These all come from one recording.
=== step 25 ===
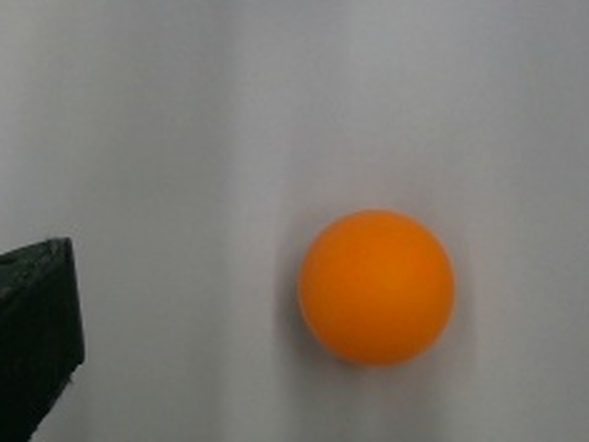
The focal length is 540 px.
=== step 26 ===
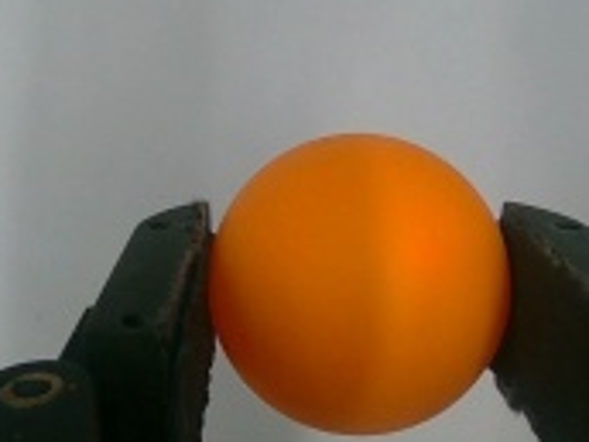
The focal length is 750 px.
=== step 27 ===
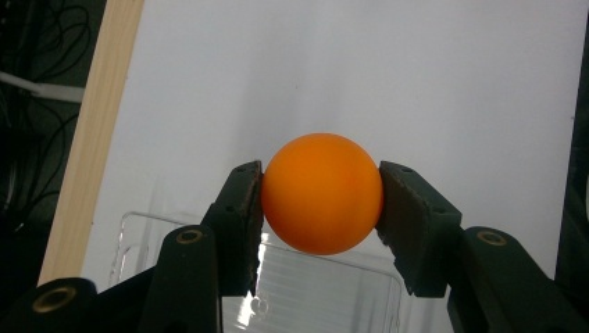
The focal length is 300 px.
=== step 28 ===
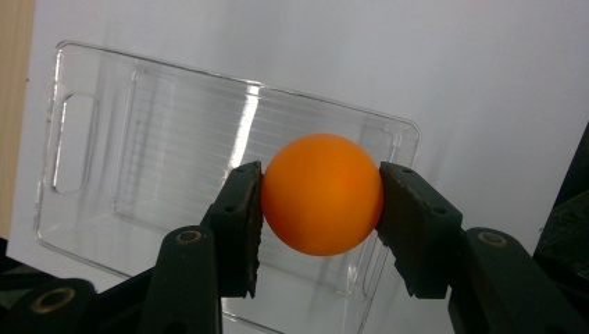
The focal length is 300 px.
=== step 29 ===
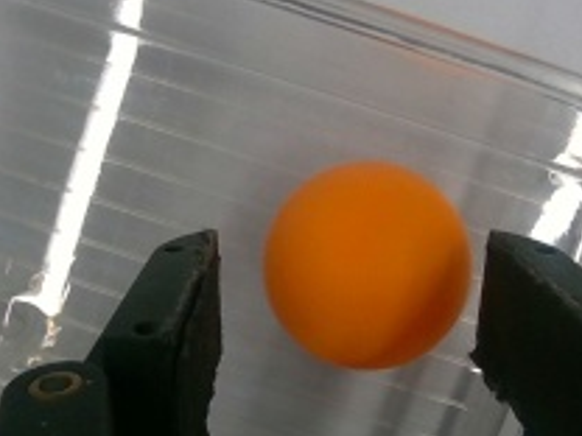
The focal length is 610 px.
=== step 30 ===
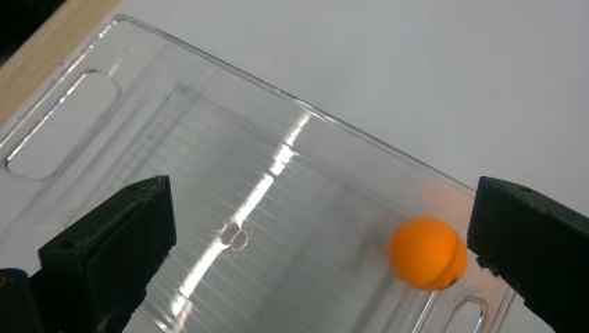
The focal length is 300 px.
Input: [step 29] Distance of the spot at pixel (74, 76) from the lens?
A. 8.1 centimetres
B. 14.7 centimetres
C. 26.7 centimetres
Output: B. 14.7 centimetres
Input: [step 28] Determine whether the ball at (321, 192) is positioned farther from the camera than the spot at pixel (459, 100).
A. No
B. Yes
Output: A. No
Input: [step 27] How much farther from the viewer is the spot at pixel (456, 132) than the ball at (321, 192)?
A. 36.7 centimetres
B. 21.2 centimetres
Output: B. 21.2 centimetres
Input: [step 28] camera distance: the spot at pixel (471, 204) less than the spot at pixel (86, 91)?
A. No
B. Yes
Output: B. Yes
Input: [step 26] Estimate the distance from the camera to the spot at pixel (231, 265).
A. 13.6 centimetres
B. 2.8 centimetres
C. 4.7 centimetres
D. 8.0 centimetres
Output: D. 8.0 centimetres
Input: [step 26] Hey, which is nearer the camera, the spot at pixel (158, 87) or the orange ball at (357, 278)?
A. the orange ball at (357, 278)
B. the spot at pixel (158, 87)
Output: A. the orange ball at (357, 278)
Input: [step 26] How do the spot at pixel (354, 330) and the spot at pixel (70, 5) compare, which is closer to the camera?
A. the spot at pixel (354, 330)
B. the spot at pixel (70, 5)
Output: A. the spot at pixel (354, 330)
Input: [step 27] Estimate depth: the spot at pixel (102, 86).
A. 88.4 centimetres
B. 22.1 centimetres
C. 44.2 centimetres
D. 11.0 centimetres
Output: C. 44.2 centimetres
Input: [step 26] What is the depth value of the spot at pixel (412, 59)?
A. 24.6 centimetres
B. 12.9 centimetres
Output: A. 24.6 centimetres
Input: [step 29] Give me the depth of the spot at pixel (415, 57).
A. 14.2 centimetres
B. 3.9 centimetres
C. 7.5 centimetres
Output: A. 14.2 centimetres
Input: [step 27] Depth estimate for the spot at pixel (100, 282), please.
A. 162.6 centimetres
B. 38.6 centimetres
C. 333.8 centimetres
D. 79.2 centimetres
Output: B. 38.6 centimetres
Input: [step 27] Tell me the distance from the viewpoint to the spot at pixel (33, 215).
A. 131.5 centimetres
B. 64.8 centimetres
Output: A. 131.5 centimetres
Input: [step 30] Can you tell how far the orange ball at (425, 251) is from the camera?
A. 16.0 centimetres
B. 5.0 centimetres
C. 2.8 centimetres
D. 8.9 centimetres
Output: A. 16.0 centimetres
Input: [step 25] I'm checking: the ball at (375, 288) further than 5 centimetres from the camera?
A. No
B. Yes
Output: B. Yes
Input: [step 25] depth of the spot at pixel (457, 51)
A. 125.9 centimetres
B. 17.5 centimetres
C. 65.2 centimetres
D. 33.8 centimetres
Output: B. 17.5 centimetres
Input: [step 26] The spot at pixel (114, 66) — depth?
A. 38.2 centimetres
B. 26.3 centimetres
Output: B. 26.3 centimetres
